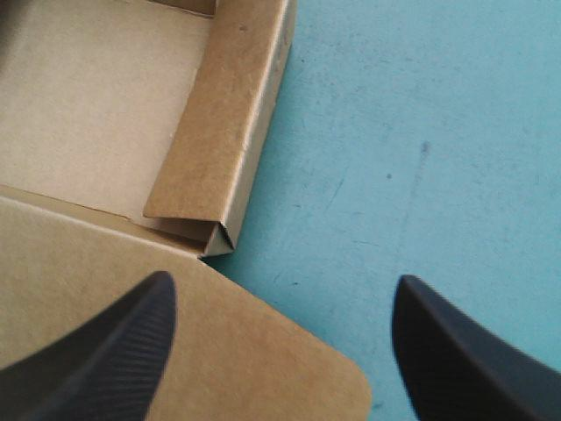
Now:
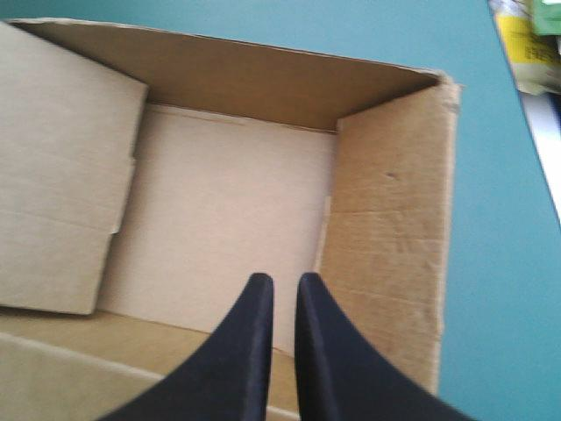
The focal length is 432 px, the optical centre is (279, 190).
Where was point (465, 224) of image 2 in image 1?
out of view
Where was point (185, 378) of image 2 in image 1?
on the gripper
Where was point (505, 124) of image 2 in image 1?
out of view
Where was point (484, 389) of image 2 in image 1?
out of view
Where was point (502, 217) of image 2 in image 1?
out of view
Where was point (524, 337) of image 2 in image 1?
out of view
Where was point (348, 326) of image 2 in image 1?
on the gripper
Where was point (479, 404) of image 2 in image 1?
out of view
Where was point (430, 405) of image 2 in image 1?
on the gripper
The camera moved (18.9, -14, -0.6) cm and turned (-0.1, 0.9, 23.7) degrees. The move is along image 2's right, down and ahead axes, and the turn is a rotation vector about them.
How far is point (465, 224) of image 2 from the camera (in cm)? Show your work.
Same point in image 1: out of view, so can't triangulate
Depth ≈ 33.7 cm
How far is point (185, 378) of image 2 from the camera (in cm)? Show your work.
Same point in image 1: it moves with the camera, so can't triangulate
Depth ≈ 7.0 cm
